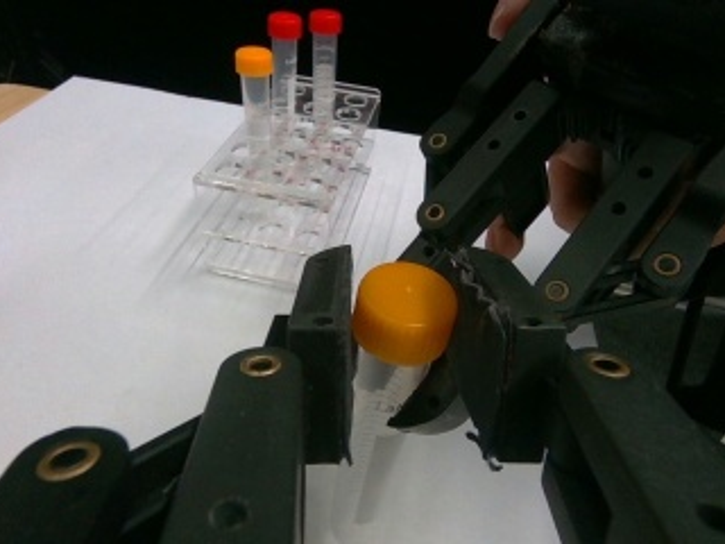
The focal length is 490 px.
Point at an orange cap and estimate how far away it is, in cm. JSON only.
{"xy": [406, 304], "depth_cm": 9.1}
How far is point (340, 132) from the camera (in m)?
0.333
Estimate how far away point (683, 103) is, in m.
0.110
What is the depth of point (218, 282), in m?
0.315
